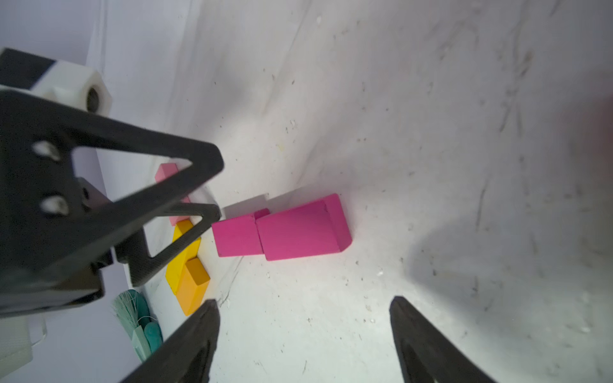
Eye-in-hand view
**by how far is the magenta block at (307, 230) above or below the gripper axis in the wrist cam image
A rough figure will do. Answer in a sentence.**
Move 11 mm up.

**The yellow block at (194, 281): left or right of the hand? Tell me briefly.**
Left for the yellow block at (194, 281).

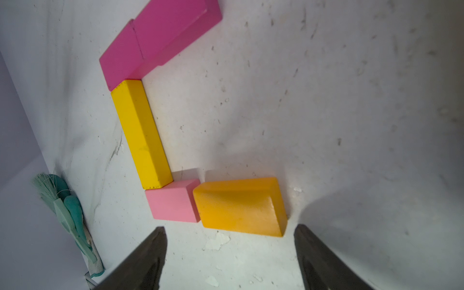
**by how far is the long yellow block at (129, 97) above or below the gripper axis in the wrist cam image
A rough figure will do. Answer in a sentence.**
Move 58 mm up.

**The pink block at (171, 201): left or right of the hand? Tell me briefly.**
Left for the pink block at (171, 201).

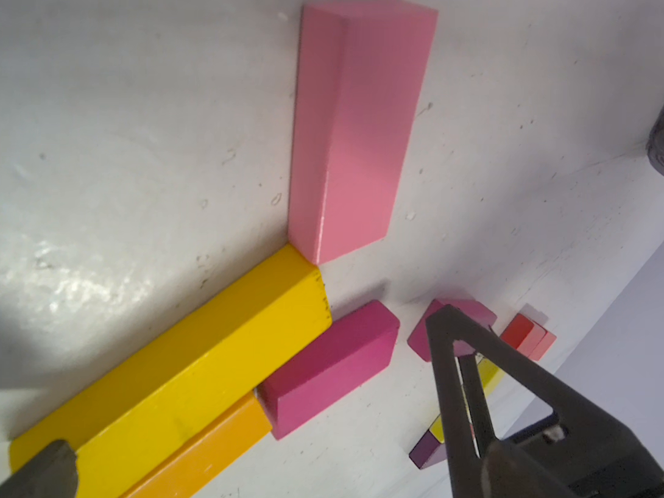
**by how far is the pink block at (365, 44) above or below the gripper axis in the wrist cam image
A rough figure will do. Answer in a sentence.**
Move 82 mm up.

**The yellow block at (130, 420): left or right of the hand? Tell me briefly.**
Left for the yellow block at (130, 420).

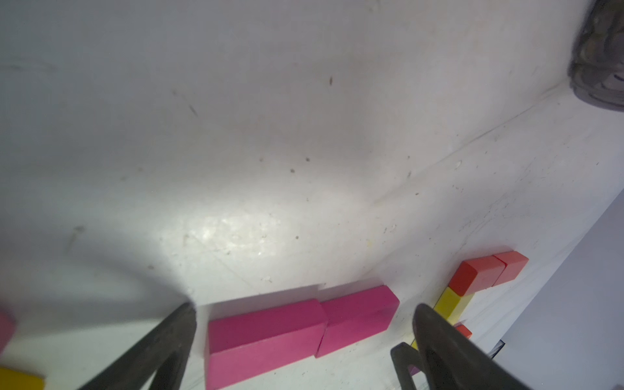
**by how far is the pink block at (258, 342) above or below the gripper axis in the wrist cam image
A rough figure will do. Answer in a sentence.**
Move 16 mm down.

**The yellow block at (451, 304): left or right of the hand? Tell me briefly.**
Right for the yellow block at (451, 304).

